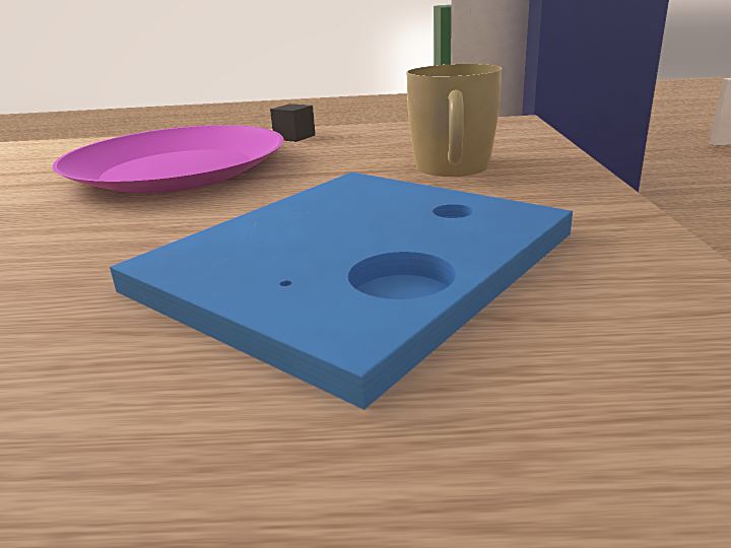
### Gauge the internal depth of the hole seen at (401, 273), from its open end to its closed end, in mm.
13

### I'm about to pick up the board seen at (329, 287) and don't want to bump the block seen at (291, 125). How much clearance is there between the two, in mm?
183

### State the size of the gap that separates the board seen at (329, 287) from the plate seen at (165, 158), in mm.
78

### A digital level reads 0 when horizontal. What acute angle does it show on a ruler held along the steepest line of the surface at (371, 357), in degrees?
0

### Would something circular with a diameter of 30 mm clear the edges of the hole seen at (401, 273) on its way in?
yes

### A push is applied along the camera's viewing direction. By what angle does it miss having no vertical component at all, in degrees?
26

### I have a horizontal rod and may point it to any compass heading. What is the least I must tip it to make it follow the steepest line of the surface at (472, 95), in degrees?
88

